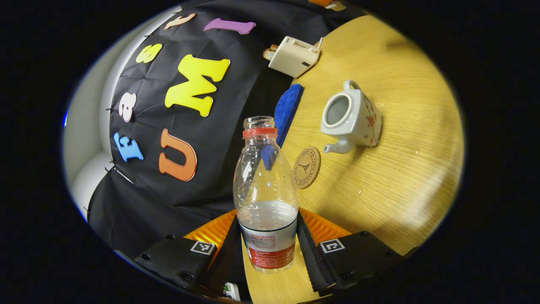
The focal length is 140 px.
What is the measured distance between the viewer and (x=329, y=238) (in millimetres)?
72

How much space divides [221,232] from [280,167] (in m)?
0.078

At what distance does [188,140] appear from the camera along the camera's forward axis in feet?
1.848

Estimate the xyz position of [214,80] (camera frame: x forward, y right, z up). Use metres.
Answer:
(0.469, -0.239, 0.366)

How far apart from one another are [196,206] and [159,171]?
0.326 m

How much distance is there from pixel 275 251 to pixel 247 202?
0.060 m

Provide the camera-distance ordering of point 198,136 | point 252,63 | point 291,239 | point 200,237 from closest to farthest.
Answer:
1. point 200,237
2. point 291,239
3. point 252,63
4. point 198,136

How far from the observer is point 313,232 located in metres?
0.084

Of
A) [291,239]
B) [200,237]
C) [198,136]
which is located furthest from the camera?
[198,136]

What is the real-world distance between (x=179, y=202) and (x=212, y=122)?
0.561m

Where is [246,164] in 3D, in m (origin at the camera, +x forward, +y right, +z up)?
(0.101, -0.018, -0.009)

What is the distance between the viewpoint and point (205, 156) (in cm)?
59.0

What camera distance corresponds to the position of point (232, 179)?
0.647 metres

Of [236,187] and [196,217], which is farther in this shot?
[196,217]

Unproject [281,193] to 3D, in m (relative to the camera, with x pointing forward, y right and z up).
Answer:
(0.099, 0.009, -0.035)

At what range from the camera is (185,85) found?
45.7 centimetres

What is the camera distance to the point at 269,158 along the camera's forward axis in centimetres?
10.0

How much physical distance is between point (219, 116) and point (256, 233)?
21.81 inches

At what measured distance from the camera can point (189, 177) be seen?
60.5cm

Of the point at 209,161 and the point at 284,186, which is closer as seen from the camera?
the point at 284,186

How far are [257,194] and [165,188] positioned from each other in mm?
818

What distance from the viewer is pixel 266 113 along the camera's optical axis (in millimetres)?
560
